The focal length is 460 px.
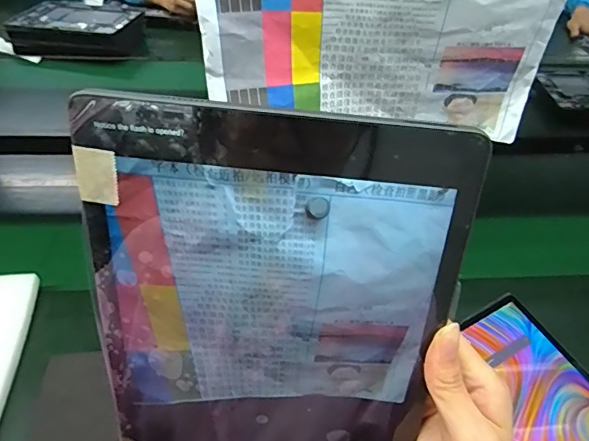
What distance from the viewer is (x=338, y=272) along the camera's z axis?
21.0cm

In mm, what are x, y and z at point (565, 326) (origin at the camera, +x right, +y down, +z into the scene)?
(384, 151, 620)

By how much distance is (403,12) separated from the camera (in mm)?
363

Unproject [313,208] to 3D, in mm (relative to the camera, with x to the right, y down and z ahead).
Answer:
(8, -5, 197)

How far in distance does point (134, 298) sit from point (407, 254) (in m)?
0.132

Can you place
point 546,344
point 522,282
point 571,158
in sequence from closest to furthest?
point 546,344, point 522,282, point 571,158

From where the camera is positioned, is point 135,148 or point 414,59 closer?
point 135,148

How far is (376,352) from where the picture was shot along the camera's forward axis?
229mm

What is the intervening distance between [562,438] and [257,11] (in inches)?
21.81

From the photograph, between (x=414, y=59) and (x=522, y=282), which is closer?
(x=414, y=59)

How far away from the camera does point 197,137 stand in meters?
0.191

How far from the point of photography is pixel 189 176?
0.198 m

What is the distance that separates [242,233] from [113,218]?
5.8 centimetres

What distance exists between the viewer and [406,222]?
19.5 centimetres

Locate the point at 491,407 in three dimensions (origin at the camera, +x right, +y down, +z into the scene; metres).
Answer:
(0.095, 0.090, 0.213)

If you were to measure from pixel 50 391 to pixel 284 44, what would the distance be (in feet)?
1.457

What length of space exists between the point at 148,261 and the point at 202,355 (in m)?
0.060

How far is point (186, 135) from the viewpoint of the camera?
19.1 centimetres

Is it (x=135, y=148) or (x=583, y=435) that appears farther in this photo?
(x=583, y=435)

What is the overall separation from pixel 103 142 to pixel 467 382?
7.94 inches

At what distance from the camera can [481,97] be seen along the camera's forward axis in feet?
1.410

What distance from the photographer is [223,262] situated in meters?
0.215

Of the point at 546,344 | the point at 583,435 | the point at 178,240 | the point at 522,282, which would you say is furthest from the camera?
the point at 522,282
